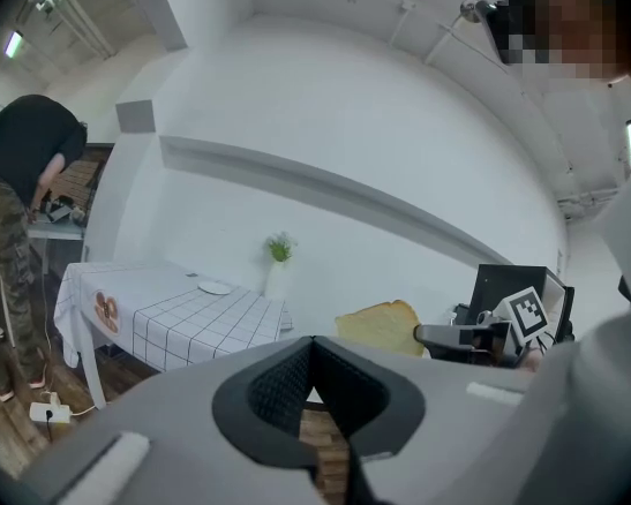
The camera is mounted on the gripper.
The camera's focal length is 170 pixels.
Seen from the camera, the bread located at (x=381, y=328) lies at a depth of 24.6 cm.
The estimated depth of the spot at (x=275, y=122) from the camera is 81.0 cm.
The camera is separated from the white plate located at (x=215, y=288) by 74.0 cm.
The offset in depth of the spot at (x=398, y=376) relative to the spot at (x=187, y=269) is -82.3 cm.
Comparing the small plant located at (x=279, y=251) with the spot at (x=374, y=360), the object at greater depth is the small plant located at (x=279, y=251).
